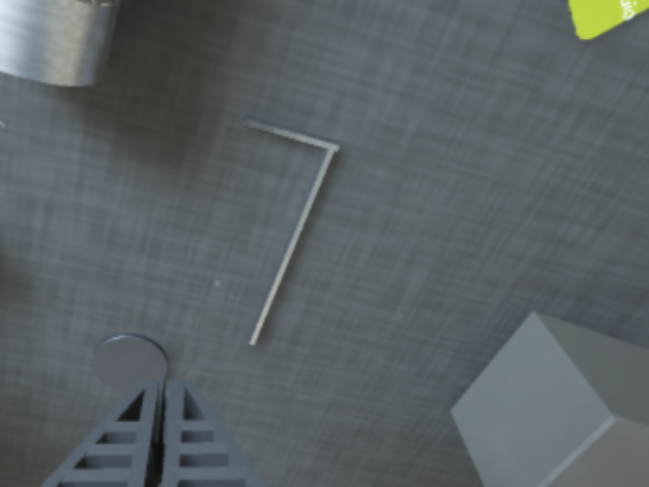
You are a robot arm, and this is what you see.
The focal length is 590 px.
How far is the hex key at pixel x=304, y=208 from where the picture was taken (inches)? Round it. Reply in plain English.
Close to 7 inches.
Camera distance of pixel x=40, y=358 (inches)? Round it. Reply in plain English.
The camera is 7 inches from pixel x=40, y=358.
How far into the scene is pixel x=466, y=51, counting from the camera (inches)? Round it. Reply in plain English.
Roughly 6 inches.
